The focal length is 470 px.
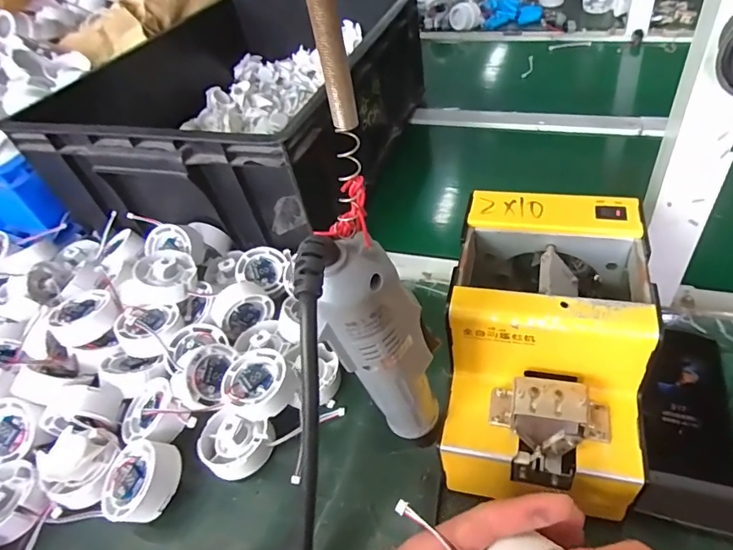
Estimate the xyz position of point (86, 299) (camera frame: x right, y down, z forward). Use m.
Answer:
(-0.270, 0.021, 0.511)

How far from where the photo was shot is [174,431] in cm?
42.2

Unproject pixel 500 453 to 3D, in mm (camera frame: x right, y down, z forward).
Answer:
(86, 111, 293)

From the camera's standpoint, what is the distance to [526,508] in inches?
9.47

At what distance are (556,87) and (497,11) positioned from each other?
0.237 m

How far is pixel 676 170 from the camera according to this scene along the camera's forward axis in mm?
312

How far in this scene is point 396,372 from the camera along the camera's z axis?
0.762 feet

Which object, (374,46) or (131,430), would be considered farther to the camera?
(374,46)

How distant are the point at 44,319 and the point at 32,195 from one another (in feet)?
0.677

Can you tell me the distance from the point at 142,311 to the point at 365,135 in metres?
0.330

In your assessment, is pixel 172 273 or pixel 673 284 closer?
pixel 673 284

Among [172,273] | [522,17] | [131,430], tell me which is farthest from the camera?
[522,17]

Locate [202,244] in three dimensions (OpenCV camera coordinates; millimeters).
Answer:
(-174, -35, 546)

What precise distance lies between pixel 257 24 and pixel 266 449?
2.481 ft

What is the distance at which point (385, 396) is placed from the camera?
0.250m

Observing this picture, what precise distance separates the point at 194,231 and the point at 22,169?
0.227 meters

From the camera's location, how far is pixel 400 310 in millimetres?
207

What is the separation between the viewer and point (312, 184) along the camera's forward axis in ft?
1.599

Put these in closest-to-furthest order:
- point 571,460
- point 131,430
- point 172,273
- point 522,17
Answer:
point 571,460
point 131,430
point 172,273
point 522,17

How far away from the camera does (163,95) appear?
2.486 feet

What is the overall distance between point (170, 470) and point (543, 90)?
1.106 metres

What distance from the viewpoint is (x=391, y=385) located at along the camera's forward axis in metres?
0.239
